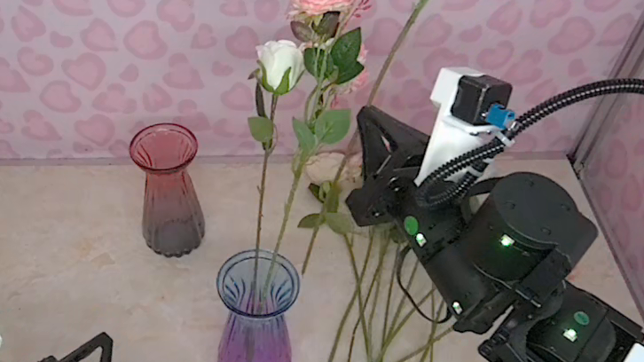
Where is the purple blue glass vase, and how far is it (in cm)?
(255, 287), 85.3 cm
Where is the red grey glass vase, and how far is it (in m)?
(166, 151), 0.995 m
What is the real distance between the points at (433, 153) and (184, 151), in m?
0.528
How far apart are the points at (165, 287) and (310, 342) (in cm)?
24.7
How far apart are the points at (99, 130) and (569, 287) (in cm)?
90.8
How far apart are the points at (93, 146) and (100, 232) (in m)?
0.205
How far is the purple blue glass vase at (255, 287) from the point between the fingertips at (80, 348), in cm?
25.7
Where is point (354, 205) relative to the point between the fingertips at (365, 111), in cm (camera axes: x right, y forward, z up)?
-1.8, -4.7, -8.6
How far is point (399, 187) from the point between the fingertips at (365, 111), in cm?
10.5
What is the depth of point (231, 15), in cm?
105.2
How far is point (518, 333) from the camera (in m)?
0.475
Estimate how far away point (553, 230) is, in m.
0.422
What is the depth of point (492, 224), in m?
0.433
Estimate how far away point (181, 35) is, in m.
1.068
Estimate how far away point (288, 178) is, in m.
0.780
